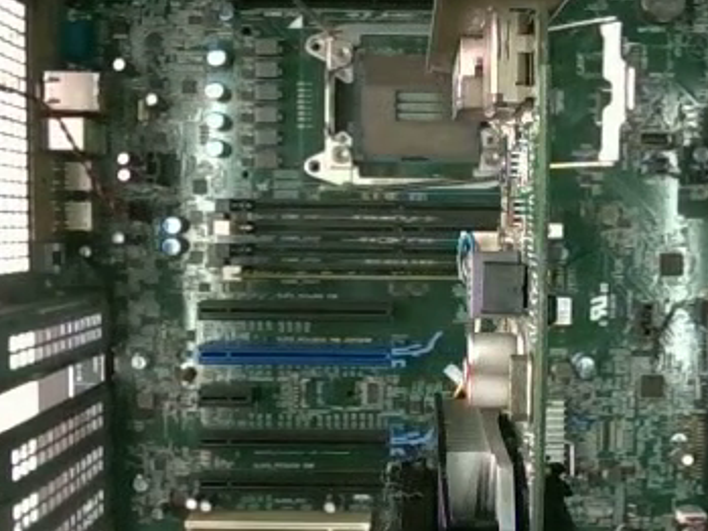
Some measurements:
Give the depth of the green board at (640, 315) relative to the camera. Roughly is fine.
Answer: 0.37 meters
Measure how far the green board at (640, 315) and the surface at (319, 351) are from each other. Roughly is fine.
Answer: 0.15 meters
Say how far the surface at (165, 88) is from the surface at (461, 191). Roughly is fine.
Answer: 0.15 meters
